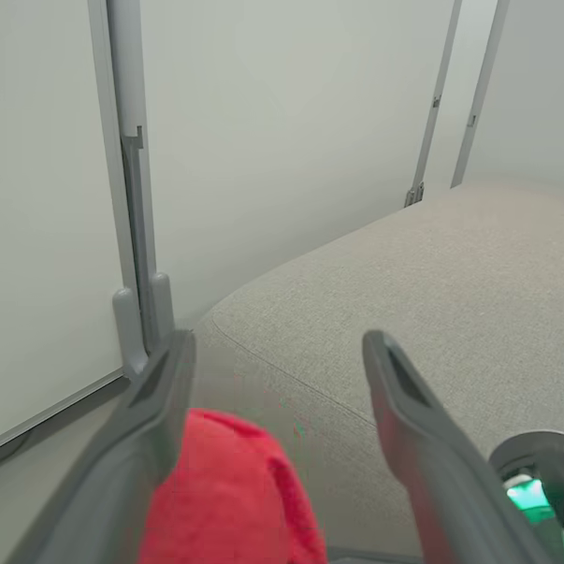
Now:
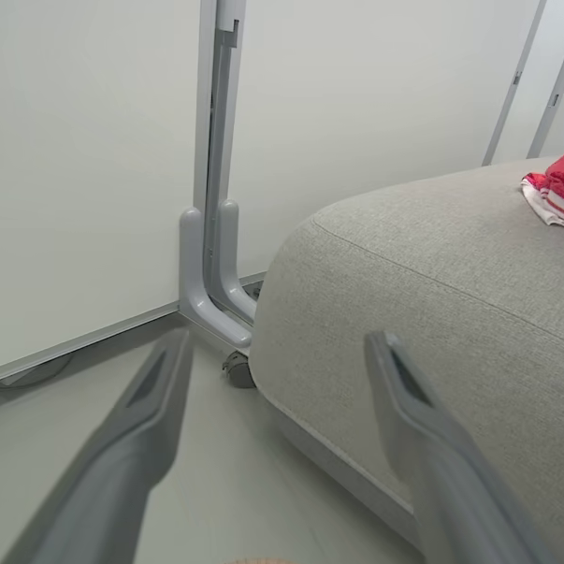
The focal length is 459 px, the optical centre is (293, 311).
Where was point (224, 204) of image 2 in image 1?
[155, 277]
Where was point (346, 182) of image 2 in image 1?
[275, 230]
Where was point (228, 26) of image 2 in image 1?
[132, 132]
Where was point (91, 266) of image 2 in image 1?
[33, 357]
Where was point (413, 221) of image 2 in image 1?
[289, 317]
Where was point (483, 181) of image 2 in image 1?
[368, 251]
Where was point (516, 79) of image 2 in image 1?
[436, 102]
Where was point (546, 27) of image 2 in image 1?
[457, 54]
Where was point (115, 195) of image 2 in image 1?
[46, 294]
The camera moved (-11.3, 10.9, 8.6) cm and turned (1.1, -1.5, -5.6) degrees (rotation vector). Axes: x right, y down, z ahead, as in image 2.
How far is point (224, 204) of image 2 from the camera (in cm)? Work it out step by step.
In image 1: (155, 277)
Lens distortion: small
Without the rotation = (155, 277) rotated by (-1.1, 1.5, 5.6) degrees = (172, 273)
Disparity in y = 273 - 204 = 69 px
Pixels from centre = 273 - 311 = -38 px
Depth = (focal length * move down - pixels from centre * move ahead) / disparity = (459 * 10.9 - (-38) * 8.6) / 69 = (5003.1 - (-326.8)) / 69 = 5329.9 / 69 = 77.2 cm
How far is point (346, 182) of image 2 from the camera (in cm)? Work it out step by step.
In image 1: (275, 230)
Lens distortion: small
Without the rotation = (275, 230) rotated by (-1.1, 1.5, 5.6) degrees = (295, 238)
Disparity in y = 238 - 182 = 56 px
Pixels from centre = 238 - 311 = -73 px
Depth = (focal length * move down - pixels from centre * move ahead) / disparity = (459 * 10.9 - (-73) * 8.6) / 56 = (5003.1 - (-627.8)) / 56 = 5630.9 / 56 = 100.6 cm
